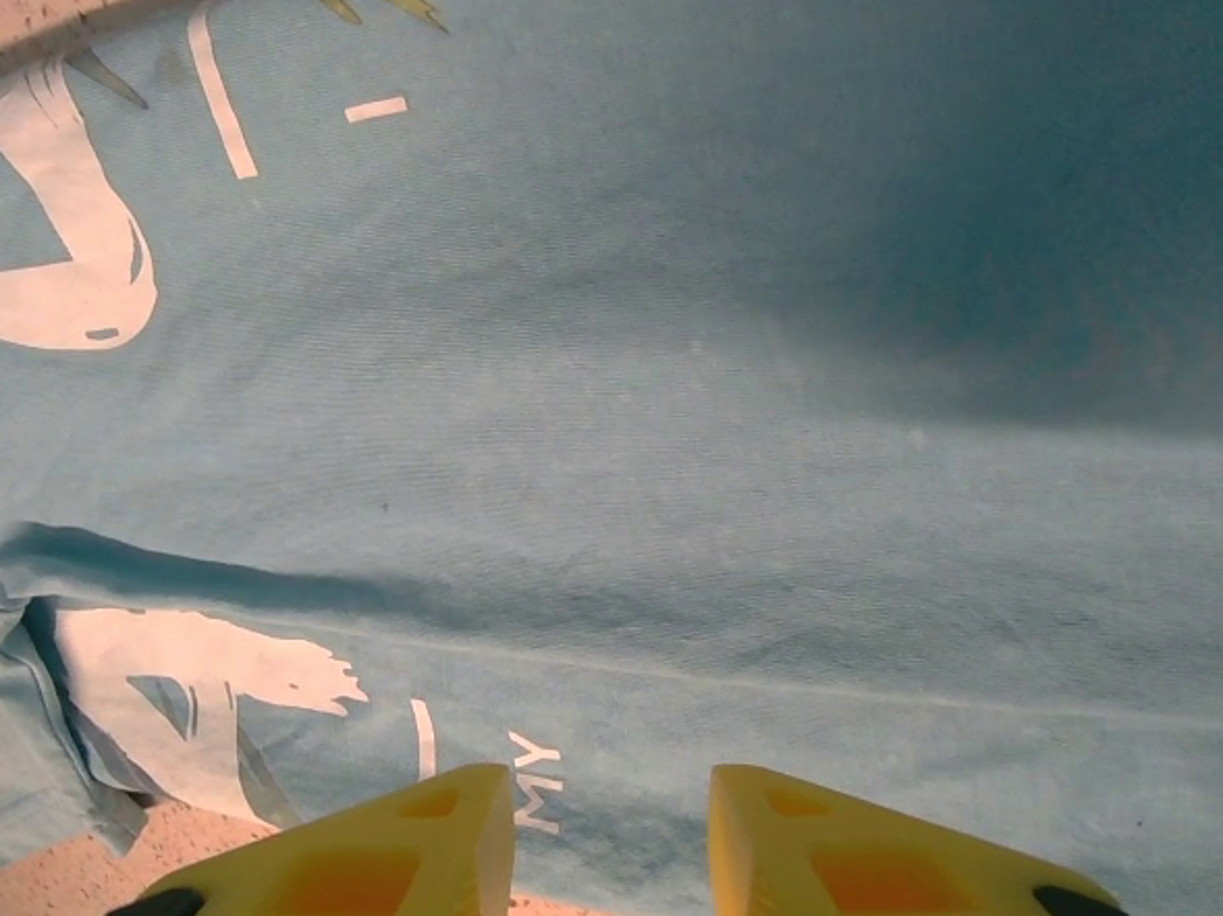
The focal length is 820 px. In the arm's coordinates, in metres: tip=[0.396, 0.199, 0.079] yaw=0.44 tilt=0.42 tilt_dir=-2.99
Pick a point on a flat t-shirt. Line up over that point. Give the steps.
Flat t-shirt: at (719, 368)
Where the gripper would land: (747, 579)
Error right in the picture ≈ -0.006 m
Error up in the picture ≈ 0.038 m
Picture right, in the arm's axes = (cos(yaw), sin(yaw)) = (cos(0.44), sin(0.44)) = (0.905, 0.426)
Picture up, in the arm's axes = (-sin(yaw), cos(yaw)) = (-0.426, 0.905)
Move = error right × picture right + error up × picture up = -0.006 × (0.905, 0.426) + 0.038 × (-0.426, 0.905) = (-0.022, 0.032) m
Target = tip + move = (0.396, 0.199) + (-0.022, 0.032) = (0.374, 0.231) m
Distance to move = √((-0.022)² + 0.032²) = 0.039 m
Lined up before the move (within 0.02 m)? 0.039 ≥ 0.02, so no
